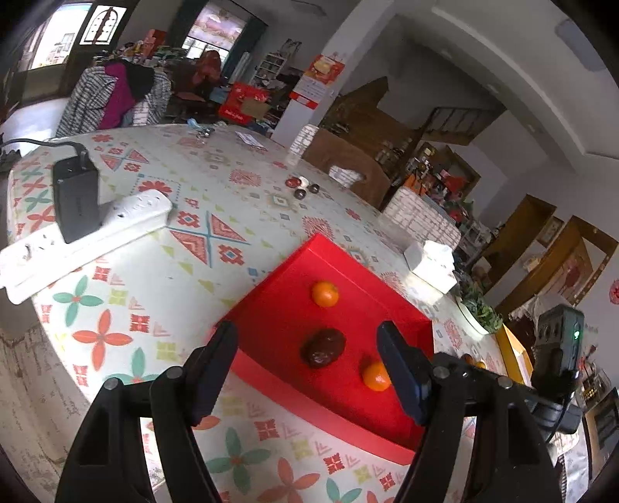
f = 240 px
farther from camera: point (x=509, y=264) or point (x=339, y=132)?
point (x=339, y=132)
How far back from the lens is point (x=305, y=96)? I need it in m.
2.17
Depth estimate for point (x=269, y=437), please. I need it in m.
0.15
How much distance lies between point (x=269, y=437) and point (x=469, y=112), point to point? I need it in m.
5.41
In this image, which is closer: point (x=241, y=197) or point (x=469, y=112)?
point (x=241, y=197)
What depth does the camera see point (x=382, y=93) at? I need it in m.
3.66
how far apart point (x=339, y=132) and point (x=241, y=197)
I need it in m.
3.69
